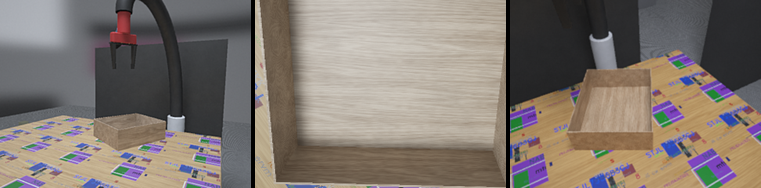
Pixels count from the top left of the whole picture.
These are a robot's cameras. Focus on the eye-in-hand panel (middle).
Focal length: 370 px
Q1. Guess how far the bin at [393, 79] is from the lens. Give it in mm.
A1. approx. 369 mm

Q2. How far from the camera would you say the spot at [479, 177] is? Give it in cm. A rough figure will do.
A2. approx. 34 cm

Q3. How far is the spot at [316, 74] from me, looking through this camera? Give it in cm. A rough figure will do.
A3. approx. 37 cm

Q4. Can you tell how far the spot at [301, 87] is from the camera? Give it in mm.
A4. approx. 380 mm

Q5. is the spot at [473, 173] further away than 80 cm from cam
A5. no

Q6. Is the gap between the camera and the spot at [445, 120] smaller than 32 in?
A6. yes

